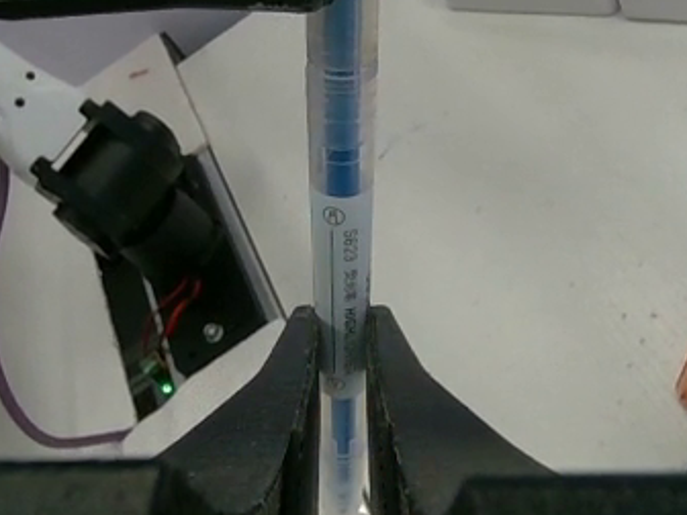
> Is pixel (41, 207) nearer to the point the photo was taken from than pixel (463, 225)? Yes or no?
no
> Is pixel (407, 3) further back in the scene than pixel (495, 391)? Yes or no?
yes
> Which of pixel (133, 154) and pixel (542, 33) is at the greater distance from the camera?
Pixel (542, 33), I'd say.
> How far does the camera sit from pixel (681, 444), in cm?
I'd say 39.9cm.
